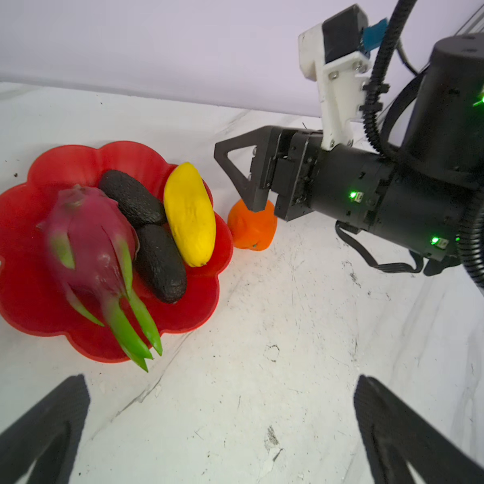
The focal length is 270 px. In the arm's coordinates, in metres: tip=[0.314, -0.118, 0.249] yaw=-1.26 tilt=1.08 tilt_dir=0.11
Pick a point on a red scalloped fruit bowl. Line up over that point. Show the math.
Red scalloped fruit bowl: at (33, 306)
Spot straight below the gripper: (144, 417)
Offset right in the image ≈ -0.119 m
Offset up in the image ≈ 0.082 m
Image right, in the arm's axes = (cos(yaw), sin(yaw)) = (cos(-1.26), sin(-1.26)) = (0.306, -0.952)
Image up, in the arm's axes = (-sin(yaw), cos(yaw)) = (0.952, 0.306)
Move = offset right × image right + offset up × image up = -0.119 × (0.306, -0.952) + 0.082 × (0.952, 0.306) = (0.042, 0.138) m
Target = tip + move = (0.314, -0.118) + (0.042, 0.138) = (0.356, 0.020) m
Distance to move = √(0.042² + 0.138²) = 0.144 m
Lined up already (within 0.02 m)? 0.144 ≥ 0.02, so no
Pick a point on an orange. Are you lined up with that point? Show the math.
Orange: at (253, 227)
Spot straight below the gripper: (144, 417)
Offset right in the image ≈ 0.105 m
Offset up in the image ≈ 0.202 m
Image right, in the arm's axes = (cos(yaw), sin(yaw)) = (cos(-1.26), sin(-1.26)) = (0.306, -0.952)
Image up, in the arm's axes = (-sin(yaw), cos(yaw)) = (0.952, 0.306)
Move = offset right × image right + offset up × image up = 0.105 × (0.306, -0.952) + 0.202 × (0.952, 0.306) = (0.224, -0.038) m
Target = tip + move = (0.314, -0.118) + (0.224, -0.038) = (0.538, -0.156) m
Distance to move = √(0.224² + (-0.038)²) = 0.227 m
Lined up (within 0.02 m)? 0.227 ≥ 0.02, so no
